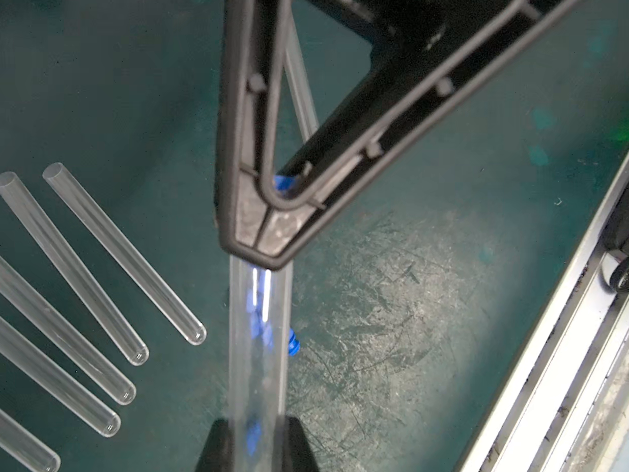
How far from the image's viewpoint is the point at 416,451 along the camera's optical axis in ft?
0.807

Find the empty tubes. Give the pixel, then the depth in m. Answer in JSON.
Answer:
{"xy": [125, 253], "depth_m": 0.214}

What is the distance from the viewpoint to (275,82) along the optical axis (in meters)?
0.066

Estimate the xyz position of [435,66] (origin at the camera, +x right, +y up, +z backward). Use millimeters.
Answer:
(22, 29, -70)

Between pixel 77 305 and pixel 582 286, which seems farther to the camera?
pixel 582 286

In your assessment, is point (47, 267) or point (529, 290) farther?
point (529, 290)

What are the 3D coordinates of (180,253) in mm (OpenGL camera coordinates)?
(-93, -11, -224)

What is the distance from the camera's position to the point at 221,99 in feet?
0.216

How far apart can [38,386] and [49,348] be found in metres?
0.024

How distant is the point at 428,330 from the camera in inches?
10.24

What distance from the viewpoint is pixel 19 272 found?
19.6 centimetres

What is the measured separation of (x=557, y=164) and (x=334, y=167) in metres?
0.294

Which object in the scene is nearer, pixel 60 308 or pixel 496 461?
pixel 60 308

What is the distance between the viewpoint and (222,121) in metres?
0.067

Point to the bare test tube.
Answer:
[257,355]

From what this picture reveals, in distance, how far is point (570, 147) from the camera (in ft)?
1.012

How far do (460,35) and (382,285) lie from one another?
0.656 feet

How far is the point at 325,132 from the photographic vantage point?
7.8 cm

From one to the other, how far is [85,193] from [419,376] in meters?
0.262
